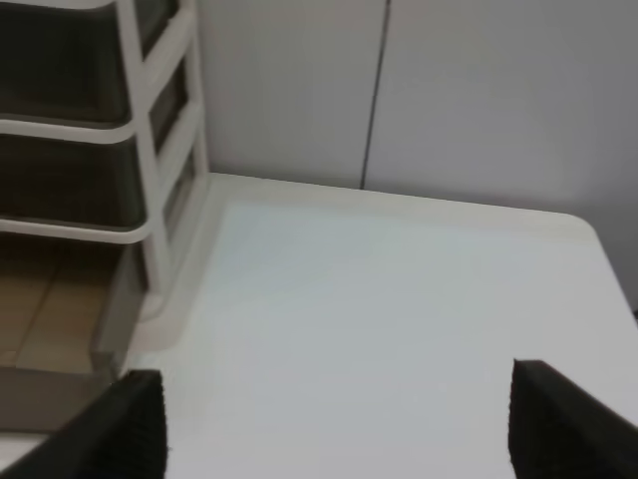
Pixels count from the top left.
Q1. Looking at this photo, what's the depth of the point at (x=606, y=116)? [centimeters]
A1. 69.3 centimeters.

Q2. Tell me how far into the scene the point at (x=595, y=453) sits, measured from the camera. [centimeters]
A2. 8.6 centimeters.

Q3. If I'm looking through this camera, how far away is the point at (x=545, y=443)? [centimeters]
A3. 10.2 centimeters.

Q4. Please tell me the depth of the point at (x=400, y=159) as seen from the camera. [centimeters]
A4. 74.1 centimeters.

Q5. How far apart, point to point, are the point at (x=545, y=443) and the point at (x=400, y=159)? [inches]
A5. 25.8 inches.

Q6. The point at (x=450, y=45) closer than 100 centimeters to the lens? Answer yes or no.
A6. Yes.

